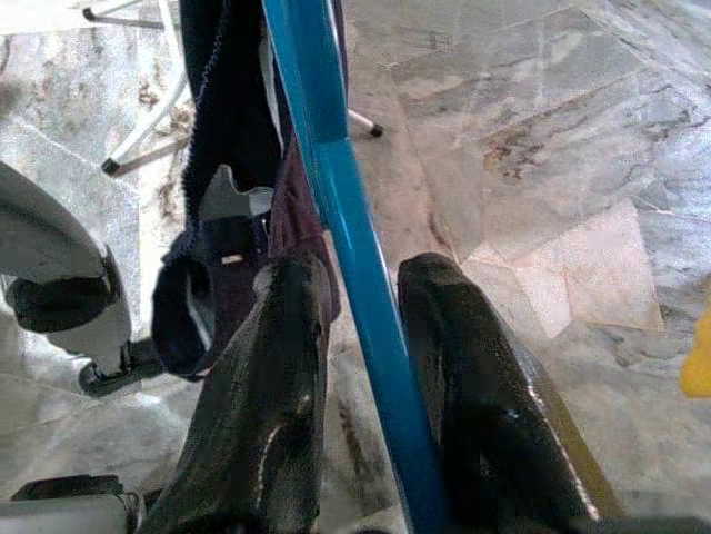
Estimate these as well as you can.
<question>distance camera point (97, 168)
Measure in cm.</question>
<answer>92.1</answer>
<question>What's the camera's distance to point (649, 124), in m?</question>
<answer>1.183</answer>
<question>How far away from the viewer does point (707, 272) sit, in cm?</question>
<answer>99.2</answer>
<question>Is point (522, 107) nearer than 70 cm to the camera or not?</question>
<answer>no</answer>
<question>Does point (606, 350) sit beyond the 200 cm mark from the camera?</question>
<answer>no</answer>
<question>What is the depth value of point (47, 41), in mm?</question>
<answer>1057</answer>
